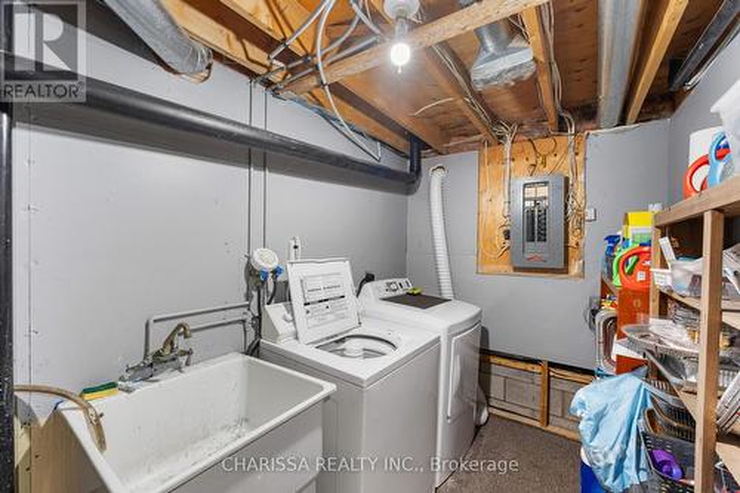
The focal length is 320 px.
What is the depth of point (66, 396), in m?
1.063
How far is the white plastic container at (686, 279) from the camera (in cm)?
98.7
